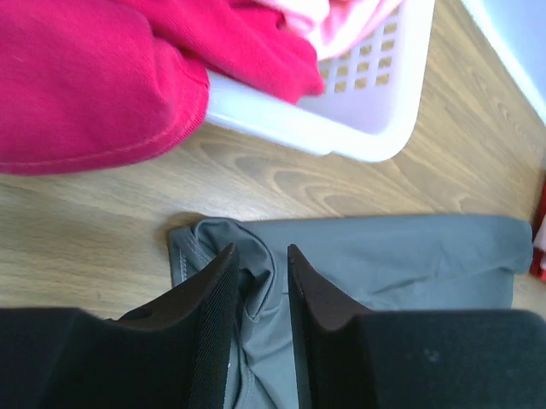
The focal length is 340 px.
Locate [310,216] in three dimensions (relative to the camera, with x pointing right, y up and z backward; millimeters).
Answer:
(30, -7, -284)

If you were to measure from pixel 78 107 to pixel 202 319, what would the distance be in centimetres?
5.6

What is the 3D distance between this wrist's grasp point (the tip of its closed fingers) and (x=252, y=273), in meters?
0.078

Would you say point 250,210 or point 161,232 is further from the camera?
point 250,210

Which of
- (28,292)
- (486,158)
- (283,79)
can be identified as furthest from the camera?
(486,158)

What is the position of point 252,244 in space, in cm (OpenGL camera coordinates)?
(-1.5, -2.4, -22.1)

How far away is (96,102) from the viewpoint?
76mm

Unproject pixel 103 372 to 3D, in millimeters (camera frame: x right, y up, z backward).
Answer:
(-21, -21, -41)

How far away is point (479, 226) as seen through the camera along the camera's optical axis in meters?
0.464

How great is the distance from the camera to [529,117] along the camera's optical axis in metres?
0.569

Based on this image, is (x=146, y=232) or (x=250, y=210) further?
(x=250, y=210)

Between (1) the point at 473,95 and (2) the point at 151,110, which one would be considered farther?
(1) the point at 473,95

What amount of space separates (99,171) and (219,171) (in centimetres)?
7.6

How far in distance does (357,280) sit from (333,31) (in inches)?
8.68

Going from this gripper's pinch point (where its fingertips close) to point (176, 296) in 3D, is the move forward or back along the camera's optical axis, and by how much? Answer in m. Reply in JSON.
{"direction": "back", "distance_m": 0.062}

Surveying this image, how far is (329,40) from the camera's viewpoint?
172mm

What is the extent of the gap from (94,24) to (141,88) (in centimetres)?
1.6

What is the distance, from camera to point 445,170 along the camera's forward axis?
16.25 inches

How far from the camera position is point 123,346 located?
0.147 ft

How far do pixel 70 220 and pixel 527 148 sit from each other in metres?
0.685

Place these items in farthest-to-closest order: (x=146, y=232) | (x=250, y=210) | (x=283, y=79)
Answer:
(x=250, y=210), (x=146, y=232), (x=283, y=79)

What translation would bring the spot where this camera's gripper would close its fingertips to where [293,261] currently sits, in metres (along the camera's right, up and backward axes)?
(0.013, 0.000, 0.030)

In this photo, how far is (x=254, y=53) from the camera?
0.111 m

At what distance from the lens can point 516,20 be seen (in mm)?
460

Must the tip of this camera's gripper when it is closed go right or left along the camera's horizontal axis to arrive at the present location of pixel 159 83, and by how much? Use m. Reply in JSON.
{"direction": "left", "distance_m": 0.022}

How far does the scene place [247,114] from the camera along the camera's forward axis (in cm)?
12.1

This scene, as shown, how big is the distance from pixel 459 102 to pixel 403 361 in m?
0.480
